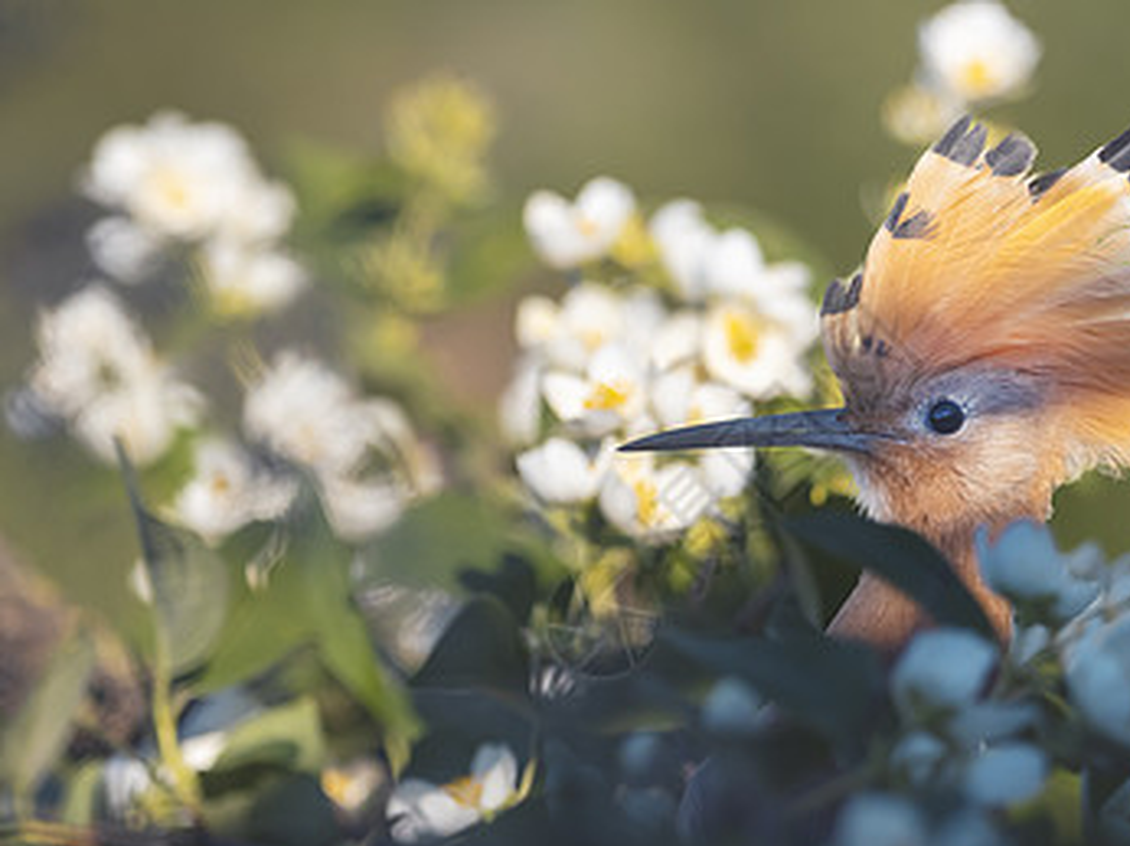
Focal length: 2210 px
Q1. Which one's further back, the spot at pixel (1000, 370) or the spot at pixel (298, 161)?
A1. The spot at pixel (298, 161).

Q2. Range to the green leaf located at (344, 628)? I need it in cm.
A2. Approximately 44.8 cm.

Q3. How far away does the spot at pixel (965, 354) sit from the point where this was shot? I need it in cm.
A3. Approximately 45.4 cm.

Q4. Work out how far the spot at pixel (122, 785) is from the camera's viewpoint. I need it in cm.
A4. Approximately 46.8 cm.

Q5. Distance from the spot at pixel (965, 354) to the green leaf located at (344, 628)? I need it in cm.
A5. Approximately 13.8 cm.

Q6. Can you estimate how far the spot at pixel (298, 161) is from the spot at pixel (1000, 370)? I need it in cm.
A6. Approximately 25.3 cm.

